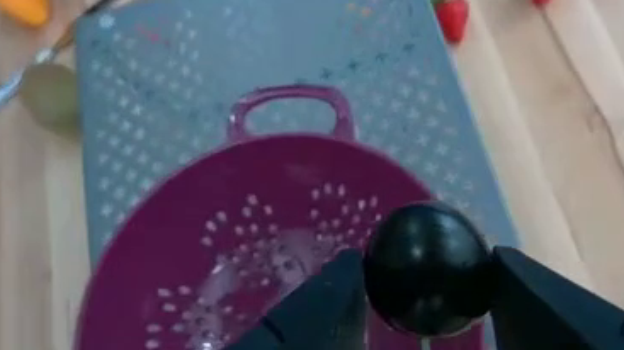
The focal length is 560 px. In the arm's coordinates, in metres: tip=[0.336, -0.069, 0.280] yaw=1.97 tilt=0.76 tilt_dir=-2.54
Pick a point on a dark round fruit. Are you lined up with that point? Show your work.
Dark round fruit: pixel (425, 270)
Where the gripper would land, going straight down: (441, 279)
Offset right in the picture ≈ -0.001 m
Offset up in the picture ≈ -0.001 m
Picture right, in the arm's axes = (cos(yaw), sin(yaw)) = (cos(1.97), sin(1.97)) = (-0.389, 0.921)
Picture up, in the arm's axes = (-sin(yaw), cos(yaw)) = (-0.921, -0.389)
Move = offset right × picture right + offset up × picture up = -0.001 × (-0.389, 0.921) + (-0.001) × (-0.921, -0.389) = (0.001, -0.001) m
Goal = tip + move = (0.336, -0.069) + (0.001, -0.001) = (0.337, -0.070) m
Distance to move = √(0.001² + (-0.001)²) = 0.001 m
Lined up (within 0.02 m)? 0.001 < 0.02, so yes
